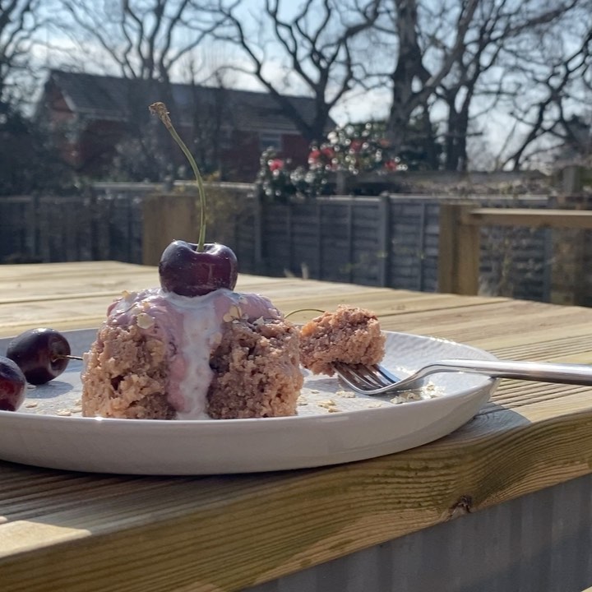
<question>How far is the crumbly oat cake at pixel (193, 358) from where the picture was taken?</question>
<answer>45.6 centimeters</answer>
<question>I'd like to know the width of the cherry on plate at pixel (39, 354).</question>
<answer>2.4 centimeters</answer>
<question>Does the cherry on top of cake at pixel (198, 255) fit in 3.5 centimeters of space side to side? Return a boolean.</question>
<answer>True</answer>
<question>From the image, estimate how long the cherry on top of cake at pixel (198, 255) really is.</question>
<answer>6.7 centimeters</answer>
<question>Can you measure the cherry on plate at pixel (39, 354) to the crumbly oat cake at pixel (193, 358)?</question>
<answer>8.1 centimeters</answer>
<question>Need depth of the cherry on top of cake at pixel (198, 255) from the camera.</question>
<answer>46.3 centimeters</answer>
<question>What's the distance to the cherry on plate at pixel (39, 354) from the camera position?</question>
<answer>50.8 centimeters</answer>
